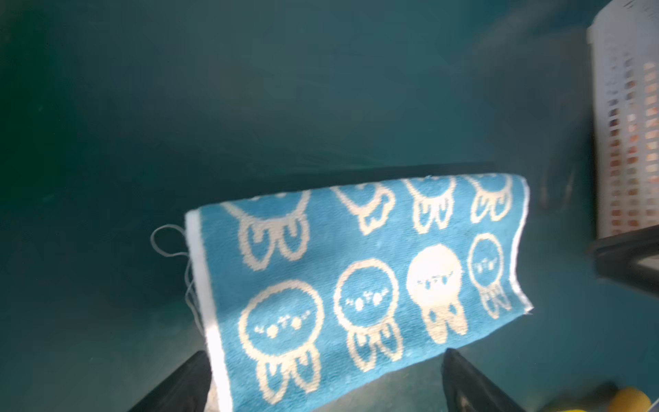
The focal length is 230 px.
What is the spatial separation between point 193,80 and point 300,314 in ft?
0.447

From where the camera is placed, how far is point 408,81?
181 millimetres

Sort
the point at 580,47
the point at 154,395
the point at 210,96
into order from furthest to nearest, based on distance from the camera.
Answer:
the point at 580,47 → the point at 210,96 → the point at 154,395

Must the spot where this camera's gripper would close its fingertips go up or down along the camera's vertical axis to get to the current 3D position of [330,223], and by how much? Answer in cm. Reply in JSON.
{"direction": "up", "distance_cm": 4.6}

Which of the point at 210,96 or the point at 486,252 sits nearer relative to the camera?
the point at 210,96

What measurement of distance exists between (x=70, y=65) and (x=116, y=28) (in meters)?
0.028

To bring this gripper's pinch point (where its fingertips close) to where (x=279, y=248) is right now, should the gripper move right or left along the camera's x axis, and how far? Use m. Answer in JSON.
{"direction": "left", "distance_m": 0.024}

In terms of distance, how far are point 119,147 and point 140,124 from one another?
15 mm

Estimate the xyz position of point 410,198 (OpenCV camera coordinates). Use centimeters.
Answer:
(5.5, -1.0, 15.2)

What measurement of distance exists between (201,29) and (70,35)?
0.193ft

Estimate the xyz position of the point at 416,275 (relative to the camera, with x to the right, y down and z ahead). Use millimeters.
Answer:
(63, 40, 160)

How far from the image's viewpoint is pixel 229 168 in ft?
0.451

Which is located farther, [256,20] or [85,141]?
[256,20]

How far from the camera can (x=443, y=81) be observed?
0.193 m

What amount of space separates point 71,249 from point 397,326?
0.604ft

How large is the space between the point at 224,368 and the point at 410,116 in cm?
19.6

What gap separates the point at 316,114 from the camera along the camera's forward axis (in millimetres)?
155

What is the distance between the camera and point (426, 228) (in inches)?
6.31

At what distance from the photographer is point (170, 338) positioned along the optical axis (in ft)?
0.422

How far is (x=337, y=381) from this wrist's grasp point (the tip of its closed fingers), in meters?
0.052

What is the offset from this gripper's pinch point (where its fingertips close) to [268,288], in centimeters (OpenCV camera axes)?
(-2.9, -1.5, 2.5)

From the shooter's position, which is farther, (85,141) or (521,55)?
(521,55)

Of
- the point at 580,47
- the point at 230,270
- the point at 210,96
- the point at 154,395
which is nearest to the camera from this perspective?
the point at 154,395

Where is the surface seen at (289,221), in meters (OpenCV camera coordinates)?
(-0.020, 0.004, 0.123)

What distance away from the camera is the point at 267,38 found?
14.3 cm

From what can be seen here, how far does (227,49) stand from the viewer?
13.6 cm

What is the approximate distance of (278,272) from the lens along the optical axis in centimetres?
12.1
